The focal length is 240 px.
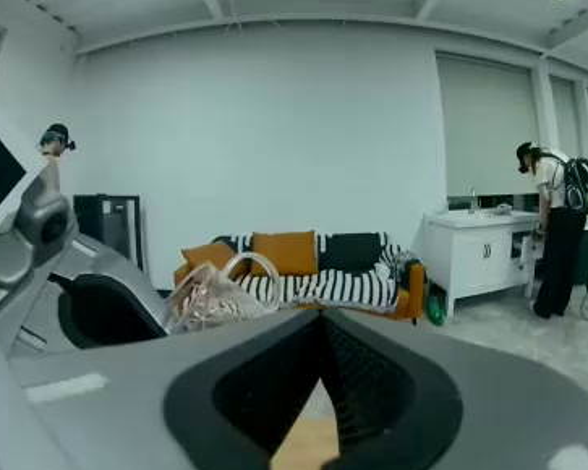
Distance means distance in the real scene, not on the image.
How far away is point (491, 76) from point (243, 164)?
2901mm

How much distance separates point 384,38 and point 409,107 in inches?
30.40

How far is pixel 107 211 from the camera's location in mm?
1929

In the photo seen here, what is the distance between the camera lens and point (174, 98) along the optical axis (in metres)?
2.06

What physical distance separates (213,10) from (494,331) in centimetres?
351.0

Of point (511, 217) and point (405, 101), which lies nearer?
point (511, 217)

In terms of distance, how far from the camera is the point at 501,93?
1.87 metres

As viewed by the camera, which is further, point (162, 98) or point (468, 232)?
point (162, 98)

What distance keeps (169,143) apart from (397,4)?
2589mm

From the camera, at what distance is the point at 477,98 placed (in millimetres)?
1920

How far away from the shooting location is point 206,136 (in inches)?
82.65

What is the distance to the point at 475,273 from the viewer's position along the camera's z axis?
1.66m

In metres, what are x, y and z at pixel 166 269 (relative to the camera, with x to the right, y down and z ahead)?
(-1.258, 0.370, 2.342)

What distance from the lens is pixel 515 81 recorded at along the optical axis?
1.81m

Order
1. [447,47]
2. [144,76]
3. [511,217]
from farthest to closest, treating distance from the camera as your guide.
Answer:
1. [144,76]
2. [447,47]
3. [511,217]

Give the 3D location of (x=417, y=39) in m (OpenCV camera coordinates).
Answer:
(1.208, -1.914, 1.750)

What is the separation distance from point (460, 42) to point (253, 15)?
2176mm

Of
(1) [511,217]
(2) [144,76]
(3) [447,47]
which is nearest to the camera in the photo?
(1) [511,217]

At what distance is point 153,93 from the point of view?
207.1 centimetres

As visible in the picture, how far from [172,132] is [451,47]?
9.765 ft

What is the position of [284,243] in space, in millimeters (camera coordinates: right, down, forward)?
(-80, 75, 2022)

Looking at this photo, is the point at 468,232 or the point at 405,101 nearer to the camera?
the point at 468,232

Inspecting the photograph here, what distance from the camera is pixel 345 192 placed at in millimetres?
2080
